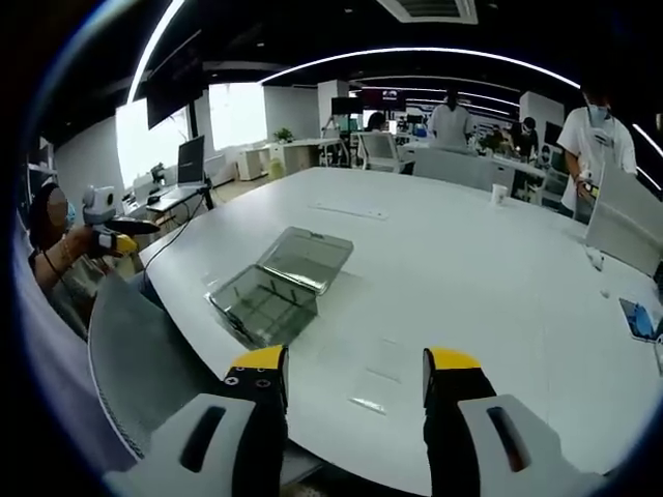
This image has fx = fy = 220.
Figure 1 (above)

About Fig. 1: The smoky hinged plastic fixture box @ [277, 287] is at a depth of 15 inches.
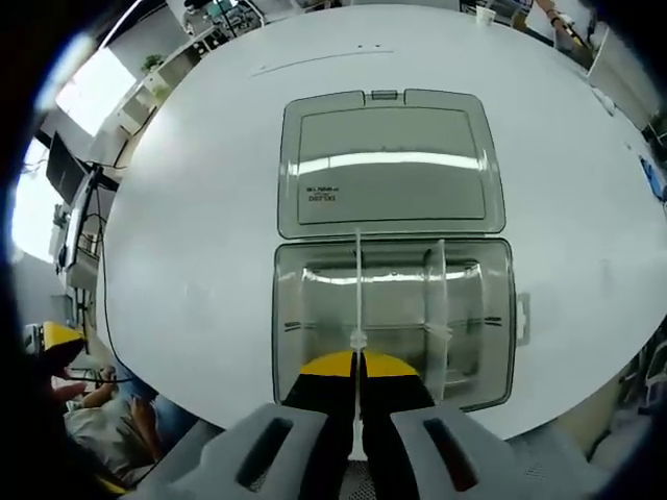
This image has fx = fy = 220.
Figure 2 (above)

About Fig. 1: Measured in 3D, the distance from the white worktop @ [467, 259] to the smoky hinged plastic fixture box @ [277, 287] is 17 inches.
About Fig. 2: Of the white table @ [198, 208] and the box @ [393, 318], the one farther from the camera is the white table.
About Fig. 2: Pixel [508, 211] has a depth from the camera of 7 inches.
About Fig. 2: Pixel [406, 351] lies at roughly 6 inches from the camera.
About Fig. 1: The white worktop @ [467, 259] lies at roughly 18 inches from the camera.
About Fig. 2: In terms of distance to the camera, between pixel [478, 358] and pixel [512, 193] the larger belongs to pixel [512, 193].
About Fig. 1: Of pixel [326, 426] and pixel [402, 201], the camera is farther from pixel [402, 201].
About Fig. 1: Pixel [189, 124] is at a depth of 113 inches.
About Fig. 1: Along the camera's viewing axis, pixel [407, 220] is 25 inches out.
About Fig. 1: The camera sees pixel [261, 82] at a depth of 152 inches.
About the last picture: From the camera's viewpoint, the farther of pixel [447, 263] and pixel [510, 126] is pixel [510, 126].
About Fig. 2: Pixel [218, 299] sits 8 inches from the camera.
